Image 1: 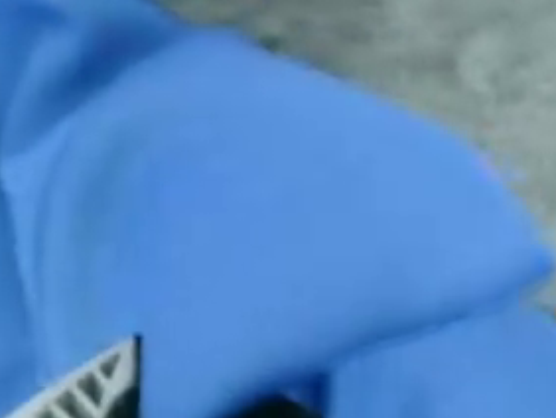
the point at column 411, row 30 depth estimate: 18.6cm
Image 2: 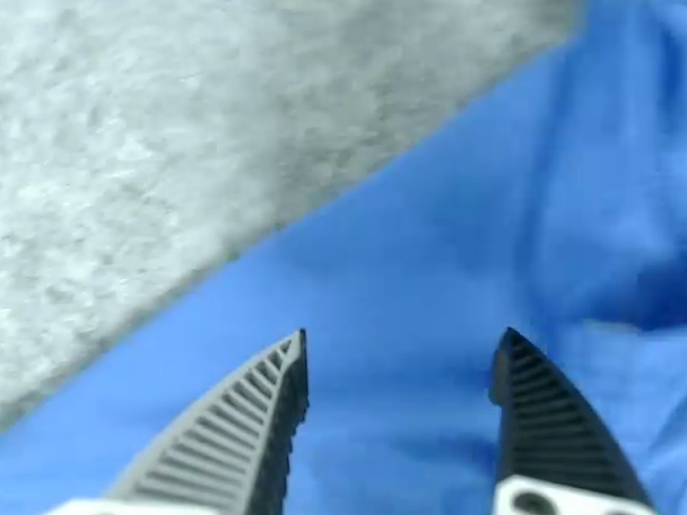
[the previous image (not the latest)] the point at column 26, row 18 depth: 16.7cm
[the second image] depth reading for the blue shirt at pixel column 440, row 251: 16.0cm
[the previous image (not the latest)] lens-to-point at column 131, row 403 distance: 11.4cm
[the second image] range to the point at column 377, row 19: 15.2cm
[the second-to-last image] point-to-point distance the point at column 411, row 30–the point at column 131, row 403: 10.5cm
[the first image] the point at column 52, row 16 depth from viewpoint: 16.7cm
